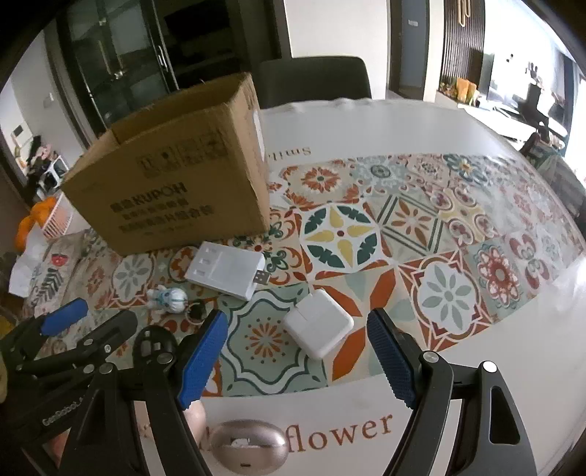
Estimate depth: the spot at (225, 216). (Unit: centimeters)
22.0 centimeters
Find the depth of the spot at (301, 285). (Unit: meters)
0.215 meters
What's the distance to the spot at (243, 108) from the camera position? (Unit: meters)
0.161 meters
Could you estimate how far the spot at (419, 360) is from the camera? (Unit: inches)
2.7 inches
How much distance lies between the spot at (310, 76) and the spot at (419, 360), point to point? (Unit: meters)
0.788 meters
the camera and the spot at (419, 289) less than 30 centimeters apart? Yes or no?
yes
